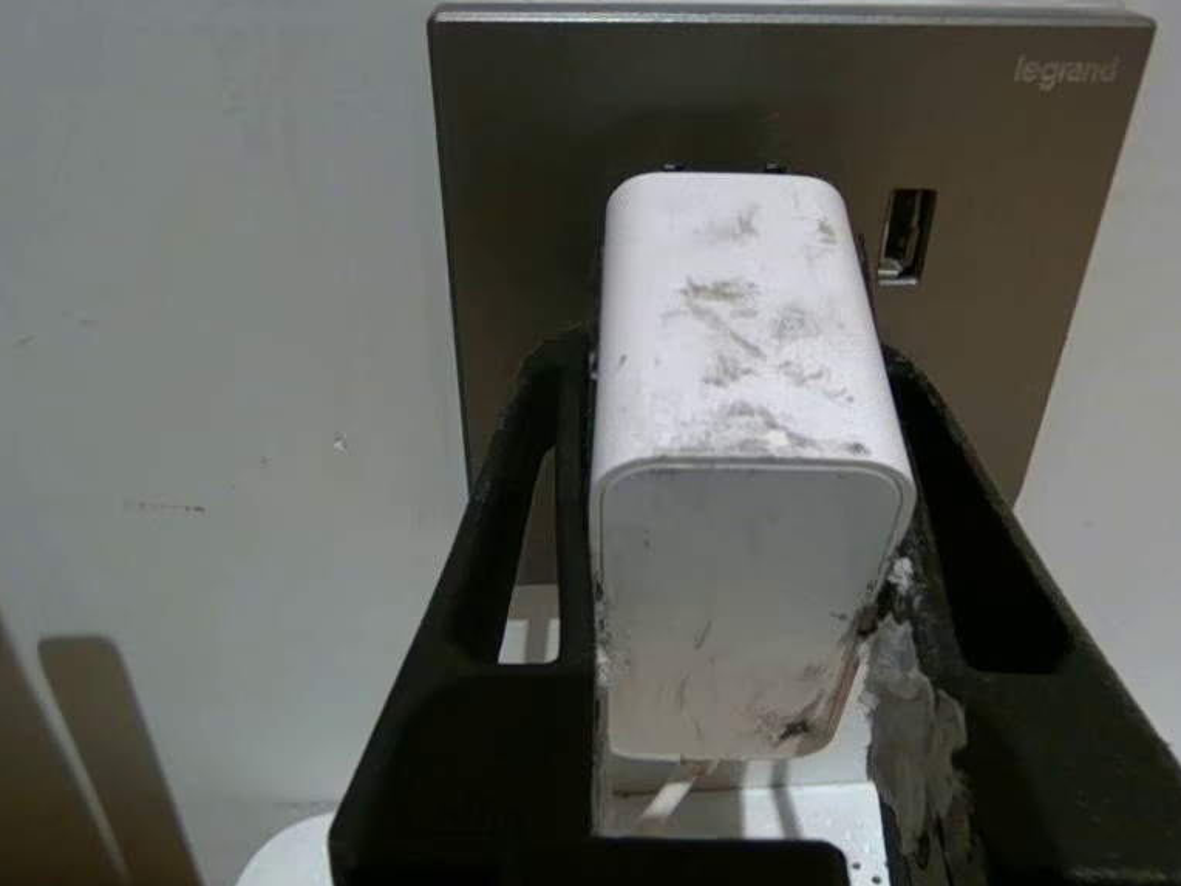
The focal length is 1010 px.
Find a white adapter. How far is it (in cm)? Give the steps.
Position in the image: (741, 455)
Edge pixels: (592, 468), (911, 468)
Size in pixels = 911 - 592 = 319 px
Physical size: about 2.9 cm
Distance from the camera = focal length * physical size / size in pixels = 1010 * 2.9 / 319 = 9.2 cm
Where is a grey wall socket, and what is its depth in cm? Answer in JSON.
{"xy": [1031, 194], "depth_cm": 13.0}
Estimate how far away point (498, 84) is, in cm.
11.9
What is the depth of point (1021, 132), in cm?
12.5
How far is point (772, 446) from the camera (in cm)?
9.1
